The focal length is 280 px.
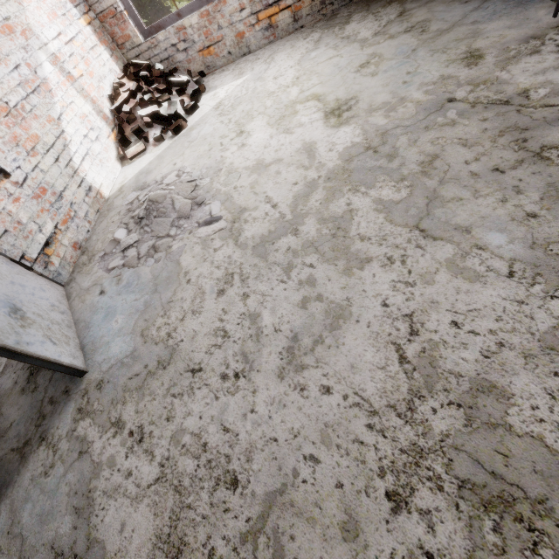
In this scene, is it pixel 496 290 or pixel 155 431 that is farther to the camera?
pixel 155 431

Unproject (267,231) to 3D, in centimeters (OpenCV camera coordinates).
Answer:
(-9, -37, 211)

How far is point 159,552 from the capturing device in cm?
126

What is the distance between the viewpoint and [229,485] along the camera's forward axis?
1.30 m

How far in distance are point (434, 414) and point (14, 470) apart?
8.23 feet

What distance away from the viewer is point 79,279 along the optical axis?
270 cm

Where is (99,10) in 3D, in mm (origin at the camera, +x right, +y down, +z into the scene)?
(-2511, -3739, 3891)

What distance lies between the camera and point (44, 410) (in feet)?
6.46

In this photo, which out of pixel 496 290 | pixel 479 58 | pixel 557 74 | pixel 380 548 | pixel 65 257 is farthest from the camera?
pixel 65 257

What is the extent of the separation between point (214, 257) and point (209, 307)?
1.46 ft

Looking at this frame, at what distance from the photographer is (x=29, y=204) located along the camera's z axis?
2590 millimetres

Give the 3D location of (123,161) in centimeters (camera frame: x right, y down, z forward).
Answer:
(-211, -160, 379)

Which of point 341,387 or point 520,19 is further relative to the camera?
point 520,19

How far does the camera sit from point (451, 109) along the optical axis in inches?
82.0

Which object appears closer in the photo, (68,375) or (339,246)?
(339,246)

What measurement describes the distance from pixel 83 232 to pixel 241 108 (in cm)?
232

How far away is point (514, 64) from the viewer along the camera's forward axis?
209 cm

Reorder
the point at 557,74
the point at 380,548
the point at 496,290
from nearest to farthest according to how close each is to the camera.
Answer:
the point at 380,548 < the point at 496,290 < the point at 557,74

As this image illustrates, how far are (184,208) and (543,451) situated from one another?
270 centimetres

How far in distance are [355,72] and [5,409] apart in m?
4.30

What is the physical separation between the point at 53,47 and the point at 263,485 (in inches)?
188

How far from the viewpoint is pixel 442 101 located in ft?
7.09

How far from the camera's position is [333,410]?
4.30ft
